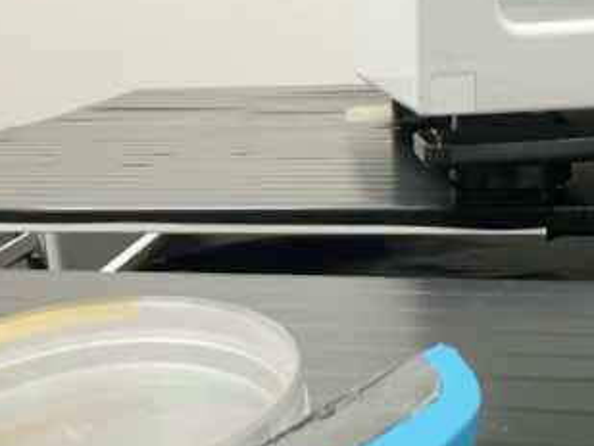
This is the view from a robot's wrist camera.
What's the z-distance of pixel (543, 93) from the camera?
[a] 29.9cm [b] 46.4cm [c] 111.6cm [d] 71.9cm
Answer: [a]
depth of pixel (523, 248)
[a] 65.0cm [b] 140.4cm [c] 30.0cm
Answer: [c]
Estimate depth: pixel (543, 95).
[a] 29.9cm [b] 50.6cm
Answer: [a]
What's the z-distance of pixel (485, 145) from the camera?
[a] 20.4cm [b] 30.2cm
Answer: [b]
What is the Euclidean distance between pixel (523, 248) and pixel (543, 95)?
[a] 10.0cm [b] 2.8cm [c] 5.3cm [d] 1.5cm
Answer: [c]
